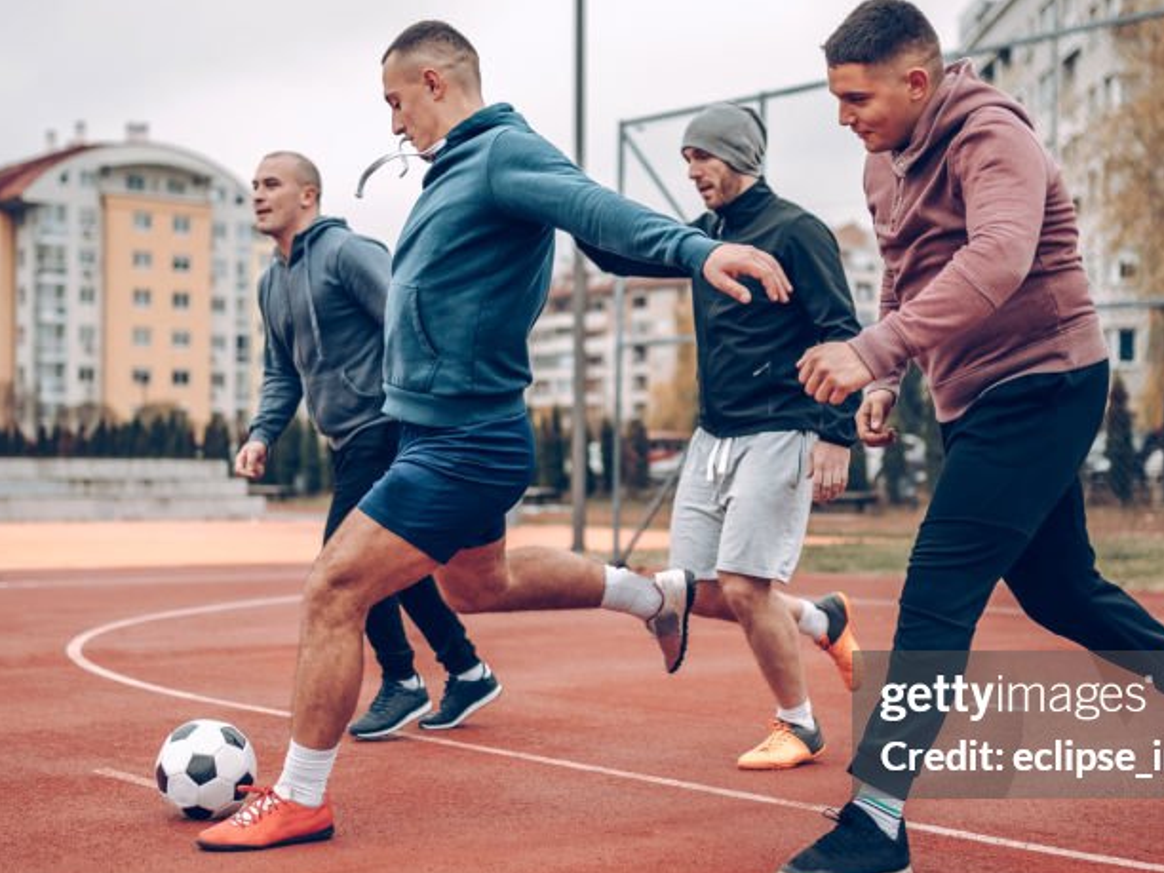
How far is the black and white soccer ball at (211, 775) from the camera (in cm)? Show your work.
Opposite edges: (153, 769), (257, 769)
Actual span: about 30.4 cm
Span in the image = 257 - 153 = 104 px
Focal length: about 1670 px
Depth = focal length * actual span / span in the image = 1670 * 30.4 / 104 = 488.2 cm
